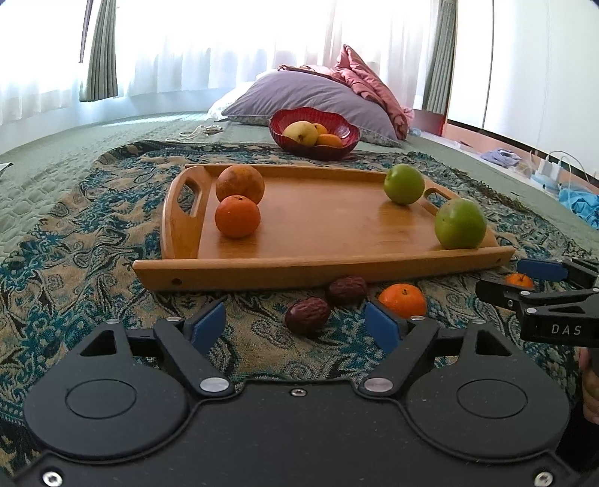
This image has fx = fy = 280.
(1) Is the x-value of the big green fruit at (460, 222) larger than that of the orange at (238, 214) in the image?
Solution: yes
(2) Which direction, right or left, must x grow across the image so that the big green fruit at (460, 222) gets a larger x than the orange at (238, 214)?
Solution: right
